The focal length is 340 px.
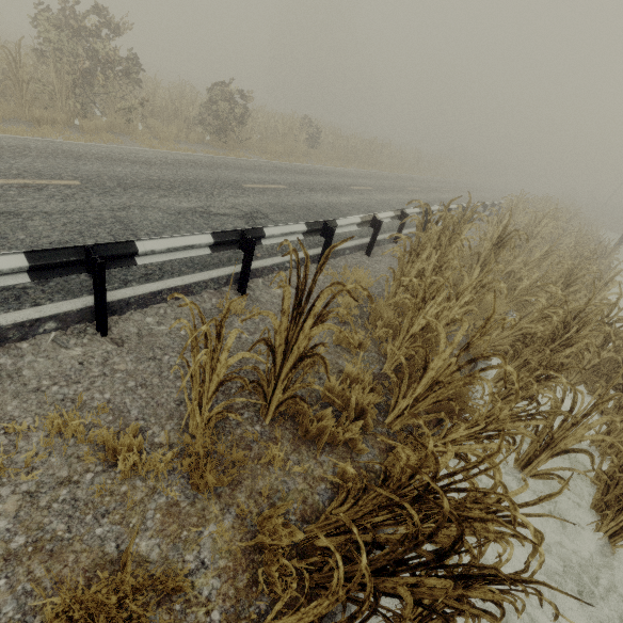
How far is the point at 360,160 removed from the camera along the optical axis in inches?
948

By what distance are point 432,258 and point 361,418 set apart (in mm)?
3050

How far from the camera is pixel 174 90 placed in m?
19.3

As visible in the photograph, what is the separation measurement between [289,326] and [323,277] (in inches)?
151

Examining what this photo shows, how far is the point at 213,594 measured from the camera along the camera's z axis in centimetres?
219

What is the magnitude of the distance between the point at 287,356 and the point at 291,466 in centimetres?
101

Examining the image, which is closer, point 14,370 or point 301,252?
point 14,370

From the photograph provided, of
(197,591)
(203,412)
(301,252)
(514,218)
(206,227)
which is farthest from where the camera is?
(514,218)

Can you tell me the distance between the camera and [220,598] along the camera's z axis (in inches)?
86.2

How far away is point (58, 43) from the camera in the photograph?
10.9m

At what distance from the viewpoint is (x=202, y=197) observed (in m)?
7.78

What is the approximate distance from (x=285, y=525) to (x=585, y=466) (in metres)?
4.78

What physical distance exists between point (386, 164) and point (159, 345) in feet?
89.2

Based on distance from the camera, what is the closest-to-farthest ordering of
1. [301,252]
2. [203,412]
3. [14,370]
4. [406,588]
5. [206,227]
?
[406,588] < [203,412] < [14,370] < [206,227] < [301,252]

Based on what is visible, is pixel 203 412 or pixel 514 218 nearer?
pixel 203 412

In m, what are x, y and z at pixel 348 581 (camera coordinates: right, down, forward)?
(0.24, 1.75, 2.20)

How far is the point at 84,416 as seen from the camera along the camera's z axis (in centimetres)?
295

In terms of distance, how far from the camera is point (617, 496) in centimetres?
362

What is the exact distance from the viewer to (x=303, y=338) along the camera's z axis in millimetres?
2735

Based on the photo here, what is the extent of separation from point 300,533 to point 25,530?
1.76 meters

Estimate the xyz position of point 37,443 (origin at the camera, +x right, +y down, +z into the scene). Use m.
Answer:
(-2.11, 1.02, 2.67)

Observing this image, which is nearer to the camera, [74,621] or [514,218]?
[74,621]

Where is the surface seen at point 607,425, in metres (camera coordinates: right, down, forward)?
(4.12, 1.58, 4.67)
